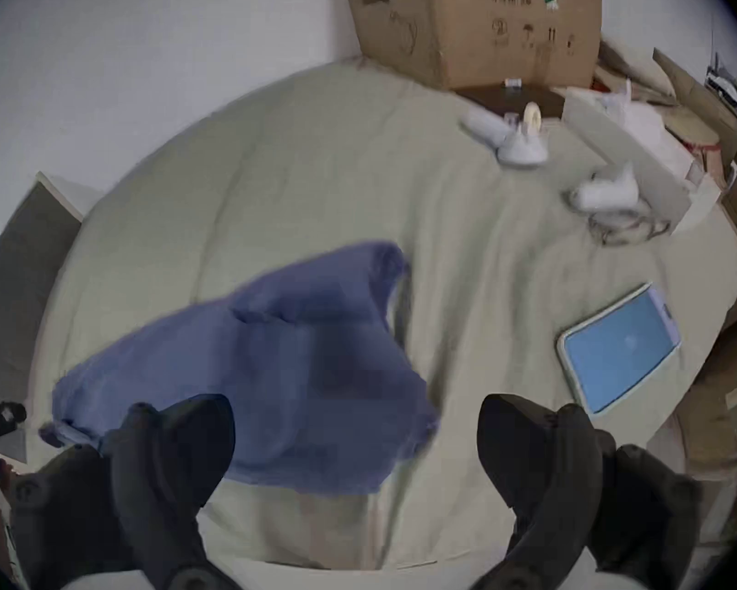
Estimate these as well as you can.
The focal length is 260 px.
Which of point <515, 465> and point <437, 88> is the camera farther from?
Point <437, 88>.
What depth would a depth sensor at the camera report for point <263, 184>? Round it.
Approximately 34 centimeters.
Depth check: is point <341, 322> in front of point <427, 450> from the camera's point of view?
No.
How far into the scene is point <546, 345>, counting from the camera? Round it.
Approximately 18 centimeters.
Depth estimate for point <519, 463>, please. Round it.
Approximately 7 centimeters.
